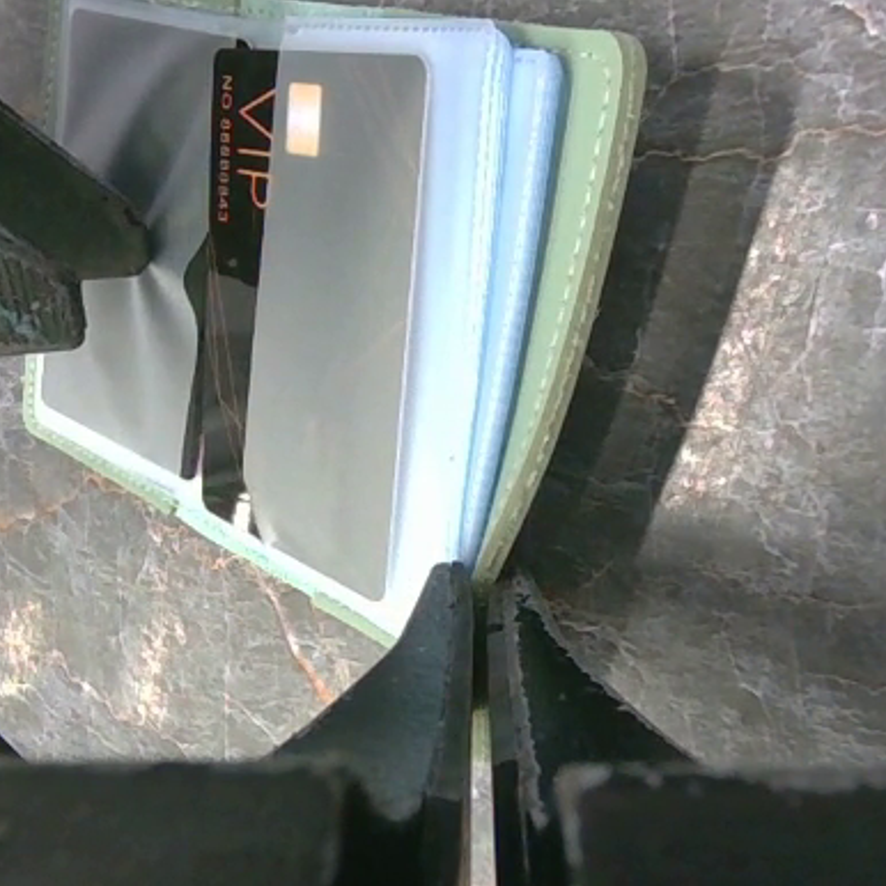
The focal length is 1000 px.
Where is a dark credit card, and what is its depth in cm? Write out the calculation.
Location: (246, 67)
Endpoints: (236, 278), (246, 46)
Size in the image = √((246 − 236)² + (278 − 46)²) = 232 px
Real size ≈ 3.9 cm
Distance = focal length × real size ÷ size in the image = 1000 × 3.9 ÷ 232 = 16.8 cm
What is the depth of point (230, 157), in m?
0.173
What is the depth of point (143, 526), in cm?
22.2
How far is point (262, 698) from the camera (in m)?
0.205
